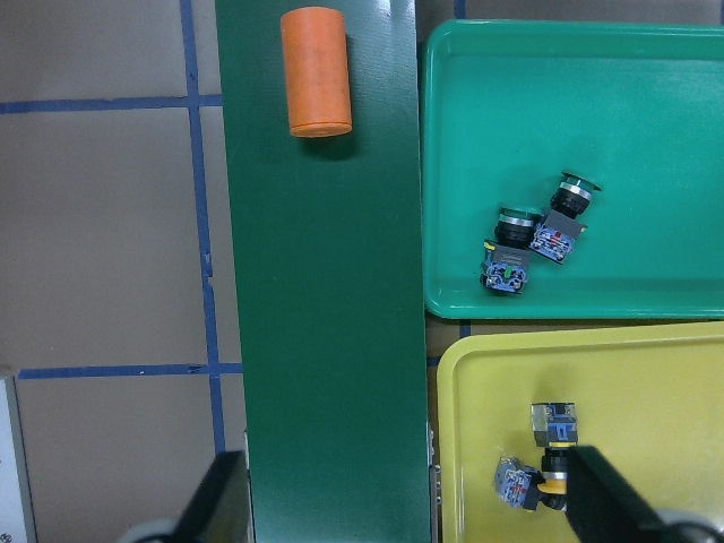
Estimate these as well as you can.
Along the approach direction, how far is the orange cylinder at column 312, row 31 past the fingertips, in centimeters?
Around 22 cm.
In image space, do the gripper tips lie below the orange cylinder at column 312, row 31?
Yes.
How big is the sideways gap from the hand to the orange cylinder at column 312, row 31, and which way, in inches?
2 in to the left.
